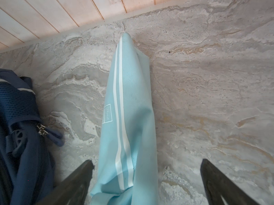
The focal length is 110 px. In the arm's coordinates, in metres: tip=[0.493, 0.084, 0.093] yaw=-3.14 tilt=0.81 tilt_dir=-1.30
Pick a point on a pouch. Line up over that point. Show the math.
Pouch: at (130, 115)
Spot straight below the gripper: (159, 154)
Gap right in the picture ≈ -0.023 m
Gap up in the picture ≈ 0.043 m
Picture right, in the arm's axes = (cos(yaw), sin(yaw)) = (cos(-3.14), sin(-3.14)) = (-1.000, -0.002)
Picture up, in the arm's axes = (-sin(yaw), cos(yaw)) = (0.002, -1.000)
Move = gap right * picture right + gap up * picture up = -0.023 * (-1.000, -0.002) + 0.043 * (0.002, -1.000) = (0.023, -0.043) m
Goal = tip + move = (0.493, 0.084) + (0.023, -0.043) = (0.516, 0.041) m
Length of the move = sqrt(0.023^2 + (-0.043)^2) = 0.049 m
Lined up already (within 0.02 m)? 0.049 >= 0.02, so no
